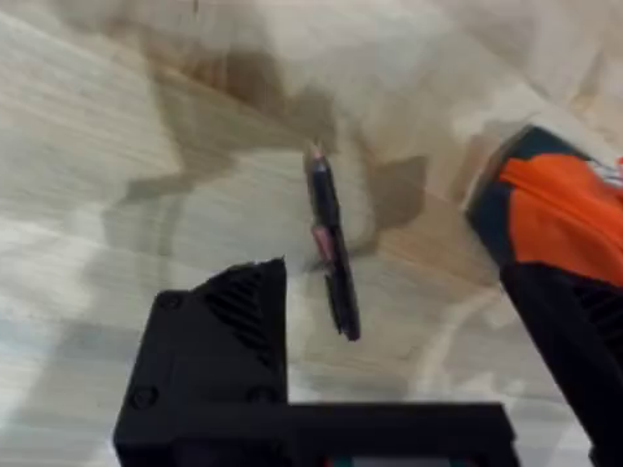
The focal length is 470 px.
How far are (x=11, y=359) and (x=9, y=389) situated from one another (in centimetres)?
1.9

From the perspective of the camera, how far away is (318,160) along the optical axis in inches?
10.30

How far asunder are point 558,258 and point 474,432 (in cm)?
24.7

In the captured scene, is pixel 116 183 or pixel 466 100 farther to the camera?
pixel 466 100

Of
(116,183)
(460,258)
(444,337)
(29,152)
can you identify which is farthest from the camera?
(444,337)

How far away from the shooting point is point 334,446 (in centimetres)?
8.9

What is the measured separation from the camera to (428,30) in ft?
0.864

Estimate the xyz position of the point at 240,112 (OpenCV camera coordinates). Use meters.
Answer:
(-0.035, -0.060, 0.234)

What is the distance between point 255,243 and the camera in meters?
0.267

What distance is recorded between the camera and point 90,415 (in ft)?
0.867

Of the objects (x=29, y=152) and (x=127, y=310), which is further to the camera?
(x=127, y=310)

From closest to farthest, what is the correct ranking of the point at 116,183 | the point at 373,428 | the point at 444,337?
1. the point at 373,428
2. the point at 116,183
3. the point at 444,337

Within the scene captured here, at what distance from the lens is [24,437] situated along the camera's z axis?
0.252 metres

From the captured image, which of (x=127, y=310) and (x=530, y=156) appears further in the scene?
(x=530, y=156)

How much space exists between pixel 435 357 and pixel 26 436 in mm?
287

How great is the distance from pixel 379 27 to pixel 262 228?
12.3 cm

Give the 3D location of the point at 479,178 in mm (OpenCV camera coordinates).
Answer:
(112, -37, 323)

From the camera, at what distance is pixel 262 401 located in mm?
102

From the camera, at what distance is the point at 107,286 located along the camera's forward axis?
0.238 meters

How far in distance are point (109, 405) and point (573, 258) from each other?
0.289m

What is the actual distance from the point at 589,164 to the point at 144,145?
10.38 inches

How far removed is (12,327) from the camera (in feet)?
0.738

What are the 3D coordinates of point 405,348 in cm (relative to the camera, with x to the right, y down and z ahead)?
(7.1, 8.7, 36.1)
